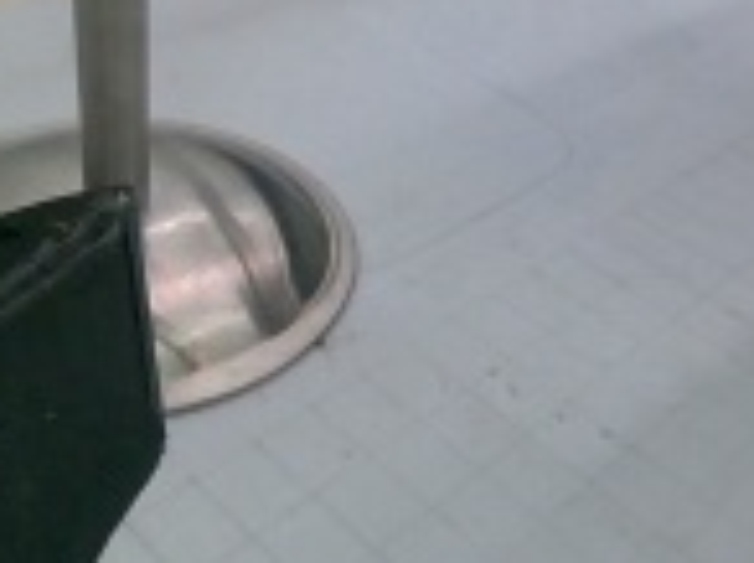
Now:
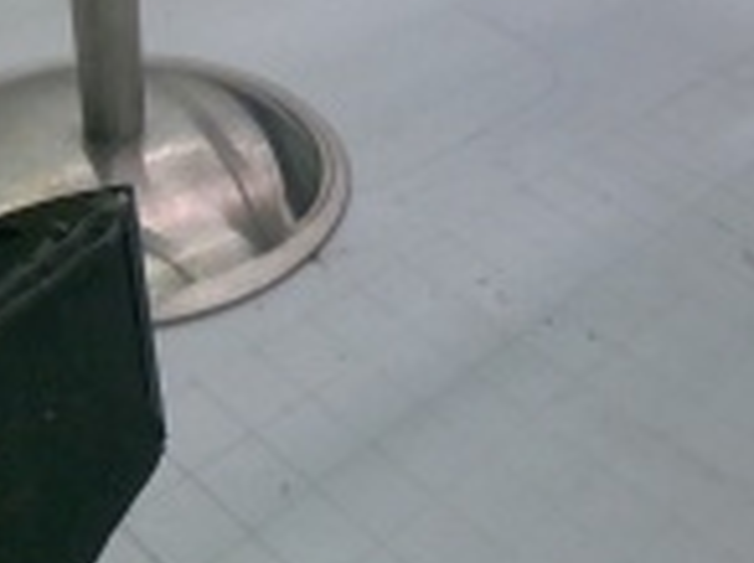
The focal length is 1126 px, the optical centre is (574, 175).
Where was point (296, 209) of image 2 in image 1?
[302, 289]
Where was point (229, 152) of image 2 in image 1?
[234, 228]
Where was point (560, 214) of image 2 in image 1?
[572, 299]
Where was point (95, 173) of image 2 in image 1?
hidden
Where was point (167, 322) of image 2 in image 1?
[166, 413]
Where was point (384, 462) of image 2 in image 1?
out of view
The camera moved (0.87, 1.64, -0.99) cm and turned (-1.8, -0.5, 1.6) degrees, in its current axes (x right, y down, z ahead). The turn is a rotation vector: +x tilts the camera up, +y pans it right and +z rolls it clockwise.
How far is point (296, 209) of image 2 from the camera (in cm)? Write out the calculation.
Same point in image 1: (302, 289)
Lens distortion: small
With the camera's turn undone = (302, 289) rotated by (1.8, 0.5, -1.6) degrees = (316, 261)
Shift in y = 261 - 209 = 52 px
Pixels from centre = 261 - 175 = 86 px
Depth = (focal length · move down - pixels from centre · move ahead) / shift = (1126 · 1.64 - 86 · (-0.99)) / 52 = (1846.64 - (-85.14)) / 52 = 1931.78 / 52 = 37.1 cm
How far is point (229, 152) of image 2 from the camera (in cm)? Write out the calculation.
Same point in image 1: (234, 228)
Lens distortion: small
With the camera's turn undone = (234, 228) rotated by (1.8, 0.5, -1.6) degrees = (246, 202)
Shift in y = 202 - 152 = 50 px
Pixels from centre = 202 - 175 = 27 px
Depth = (focal length · move down - pixels from centre · move ahead) / shift = (1126 · 1.64 - 27 · (-0.99)) / 50 = (1846.64 - (-26.73)) / 50 = 1873.37 / 50 = 37.5 cm
